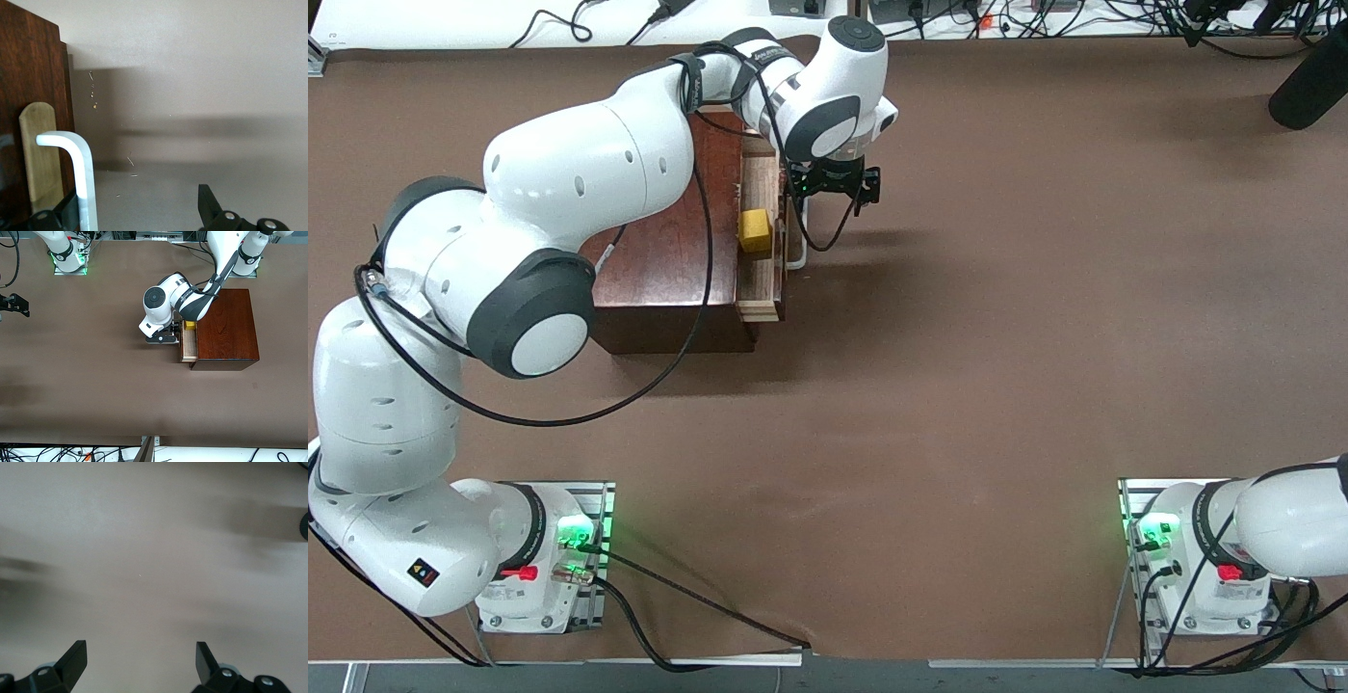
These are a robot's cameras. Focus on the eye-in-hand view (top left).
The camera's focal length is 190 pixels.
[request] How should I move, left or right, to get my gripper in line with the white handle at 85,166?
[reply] Left, no doubt.
